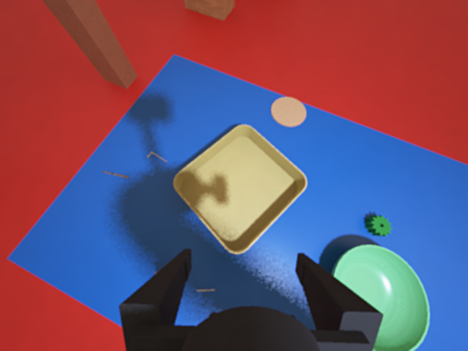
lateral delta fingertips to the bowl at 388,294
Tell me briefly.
For the bowl at 388,294: 11.4 inches to the right.
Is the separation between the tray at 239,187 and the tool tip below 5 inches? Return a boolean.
False
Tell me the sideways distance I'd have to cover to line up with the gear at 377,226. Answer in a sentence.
It's 11.4 inches to the right.
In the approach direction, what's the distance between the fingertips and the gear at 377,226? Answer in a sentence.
It's 8.3 inches.
